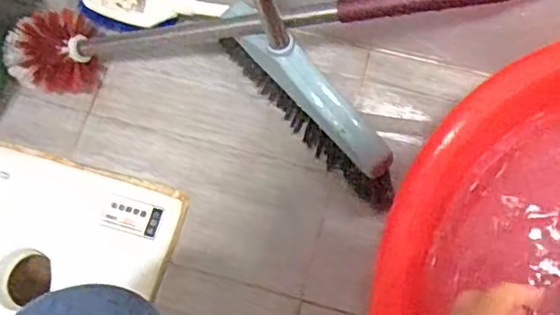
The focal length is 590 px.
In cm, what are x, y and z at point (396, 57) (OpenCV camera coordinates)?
(13.2, -11.3, 66.7)

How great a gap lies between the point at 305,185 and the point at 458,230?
0.194 meters

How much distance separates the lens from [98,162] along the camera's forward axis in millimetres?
690

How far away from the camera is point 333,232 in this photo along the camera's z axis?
0.629 meters

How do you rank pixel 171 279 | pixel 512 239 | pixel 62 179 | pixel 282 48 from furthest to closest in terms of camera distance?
pixel 62 179
pixel 171 279
pixel 282 48
pixel 512 239

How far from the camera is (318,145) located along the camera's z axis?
651 millimetres

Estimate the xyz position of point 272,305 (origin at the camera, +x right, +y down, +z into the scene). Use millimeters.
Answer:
(-8, 154, 621)

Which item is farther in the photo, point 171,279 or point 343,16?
point 171,279

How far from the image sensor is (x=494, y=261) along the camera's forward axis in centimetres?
49.8

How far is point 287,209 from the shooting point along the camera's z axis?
64.7 cm

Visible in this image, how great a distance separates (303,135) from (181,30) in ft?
0.565

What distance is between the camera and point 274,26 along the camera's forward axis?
0.526 m

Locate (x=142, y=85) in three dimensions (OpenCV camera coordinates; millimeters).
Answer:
(-158, -83, 693)

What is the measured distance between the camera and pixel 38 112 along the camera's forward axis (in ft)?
2.226

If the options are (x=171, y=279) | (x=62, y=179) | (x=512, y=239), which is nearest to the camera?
(x=512, y=239)

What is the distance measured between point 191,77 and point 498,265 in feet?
1.302

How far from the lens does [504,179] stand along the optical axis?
508mm

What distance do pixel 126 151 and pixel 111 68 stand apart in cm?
9.8

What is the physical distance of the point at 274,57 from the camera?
0.561 meters

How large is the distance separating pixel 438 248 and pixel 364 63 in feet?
0.840

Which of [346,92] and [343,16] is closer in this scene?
[343,16]

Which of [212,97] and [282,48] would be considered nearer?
[282,48]

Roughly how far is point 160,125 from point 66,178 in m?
0.204
